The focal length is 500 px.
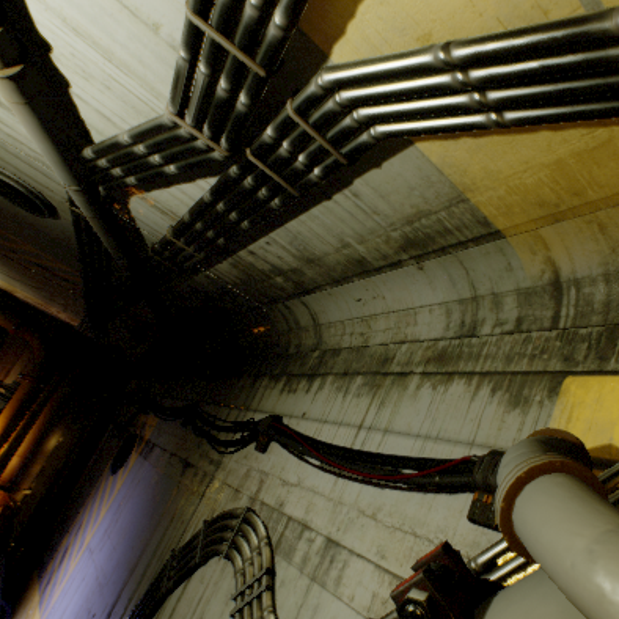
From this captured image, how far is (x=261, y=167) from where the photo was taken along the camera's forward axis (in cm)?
328

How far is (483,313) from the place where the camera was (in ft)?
10.7

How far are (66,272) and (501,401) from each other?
856 cm

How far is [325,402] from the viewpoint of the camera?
447 centimetres

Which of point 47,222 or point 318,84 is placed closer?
point 318,84

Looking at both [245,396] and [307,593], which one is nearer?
[307,593]

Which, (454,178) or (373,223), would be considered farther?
(373,223)

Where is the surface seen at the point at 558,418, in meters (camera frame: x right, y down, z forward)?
(1.26, 0.55, 2.34)

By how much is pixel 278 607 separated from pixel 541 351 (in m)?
2.49

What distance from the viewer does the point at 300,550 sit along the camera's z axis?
139 inches

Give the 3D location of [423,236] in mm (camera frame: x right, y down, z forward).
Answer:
(764, -466, 3292)

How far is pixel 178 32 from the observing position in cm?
282

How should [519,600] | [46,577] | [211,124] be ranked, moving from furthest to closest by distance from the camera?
[46,577] → [211,124] → [519,600]

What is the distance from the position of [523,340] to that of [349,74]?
171 centimetres

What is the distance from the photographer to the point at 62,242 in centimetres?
774

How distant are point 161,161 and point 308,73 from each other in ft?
5.15

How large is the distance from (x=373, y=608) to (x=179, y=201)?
3550mm

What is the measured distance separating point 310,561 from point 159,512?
376 cm

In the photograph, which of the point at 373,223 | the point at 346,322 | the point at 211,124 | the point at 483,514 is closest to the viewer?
the point at 483,514

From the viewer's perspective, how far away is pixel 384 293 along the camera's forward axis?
4183mm

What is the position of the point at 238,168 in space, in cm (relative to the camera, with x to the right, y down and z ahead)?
(-43, -88, 345)

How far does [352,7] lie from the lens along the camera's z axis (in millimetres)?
2163

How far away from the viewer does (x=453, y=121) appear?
2.24m
